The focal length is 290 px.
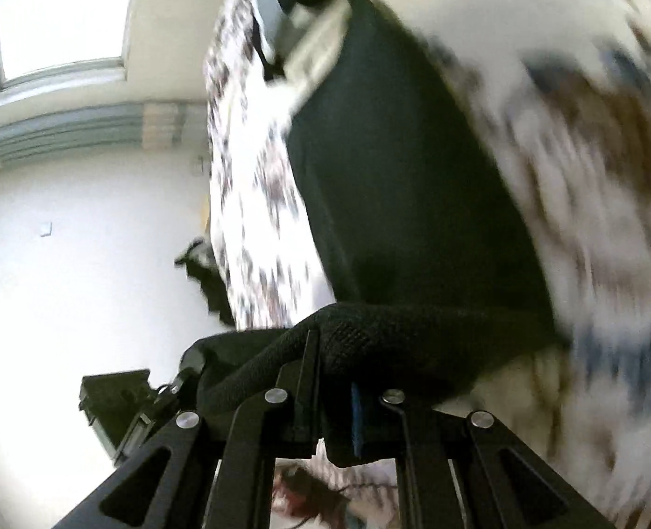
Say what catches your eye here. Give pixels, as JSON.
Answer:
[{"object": "window", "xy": [60, 12]}]

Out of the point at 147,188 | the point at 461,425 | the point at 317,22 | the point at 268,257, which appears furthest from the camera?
the point at 147,188

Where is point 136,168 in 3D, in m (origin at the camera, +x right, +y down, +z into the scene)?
(-1.353, -0.678, 1.668)

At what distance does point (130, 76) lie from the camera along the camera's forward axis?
117.7cm

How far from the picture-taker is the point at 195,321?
1655mm

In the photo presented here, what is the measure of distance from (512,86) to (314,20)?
0.973ft

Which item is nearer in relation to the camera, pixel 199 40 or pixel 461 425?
pixel 461 425

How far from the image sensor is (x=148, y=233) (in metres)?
1.642

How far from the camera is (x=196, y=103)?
1.583 meters

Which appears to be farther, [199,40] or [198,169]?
[198,169]

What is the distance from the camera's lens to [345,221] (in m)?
0.299

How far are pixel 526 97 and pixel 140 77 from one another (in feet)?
6.420

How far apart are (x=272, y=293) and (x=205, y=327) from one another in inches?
53.94

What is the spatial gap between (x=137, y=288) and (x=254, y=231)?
4.622 ft

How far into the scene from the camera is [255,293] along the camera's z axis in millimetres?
601

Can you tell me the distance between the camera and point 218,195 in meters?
0.817

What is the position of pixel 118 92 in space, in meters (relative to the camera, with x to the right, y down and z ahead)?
(-1.326, -1.086, 1.244)

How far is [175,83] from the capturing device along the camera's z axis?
4.598ft
